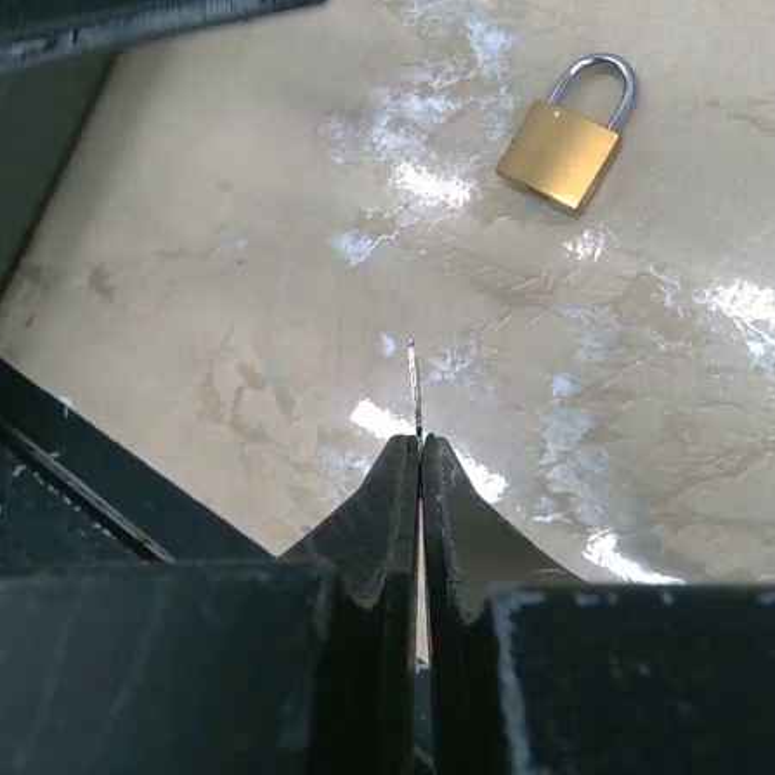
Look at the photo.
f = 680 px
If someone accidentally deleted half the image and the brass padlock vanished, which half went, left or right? right
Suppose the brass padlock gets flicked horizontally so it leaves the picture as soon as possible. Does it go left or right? right
